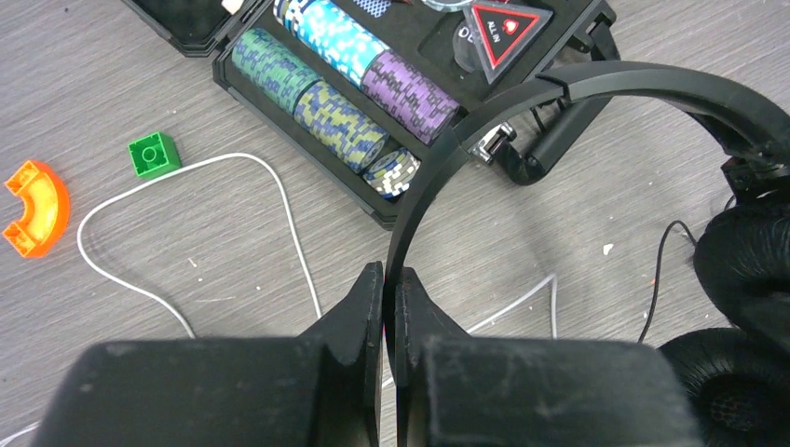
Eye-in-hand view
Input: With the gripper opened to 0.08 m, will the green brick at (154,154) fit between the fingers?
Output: Yes
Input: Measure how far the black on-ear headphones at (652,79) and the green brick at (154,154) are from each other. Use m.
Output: Around 0.389 m
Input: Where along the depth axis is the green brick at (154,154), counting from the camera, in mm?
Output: Around 364 mm
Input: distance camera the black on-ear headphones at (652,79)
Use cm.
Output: Around 9.9 cm
